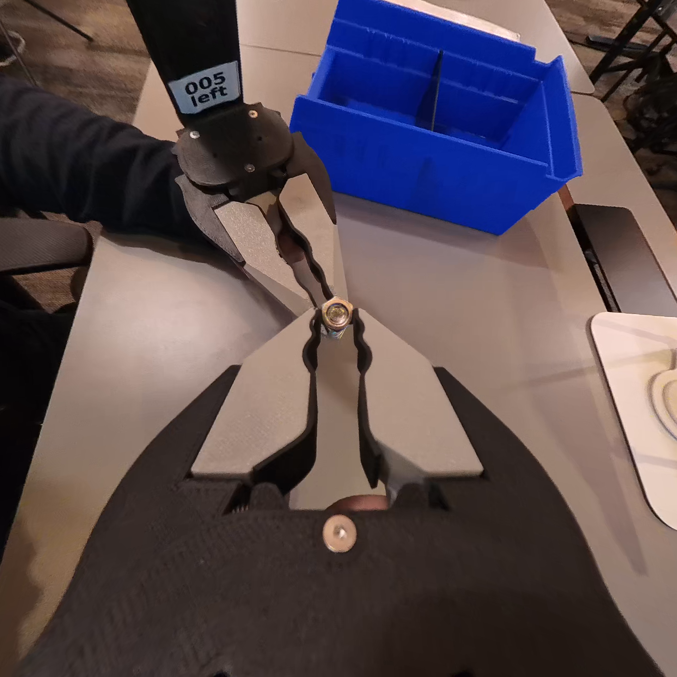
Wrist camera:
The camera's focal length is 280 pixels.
Of the surface at x=606, y=266 and the surface at x=126, y=253, the one nearer the lens is the surface at x=126, y=253.
The camera is separated from the surface at x=640, y=623 by 9.3 inches.
Relative to the camera, the surface at x=672, y=630 sits at a depth of 9.3 inches.
Seen from the camera, the surface at x=261, y=377 lies at a depth of 3.5 inches.
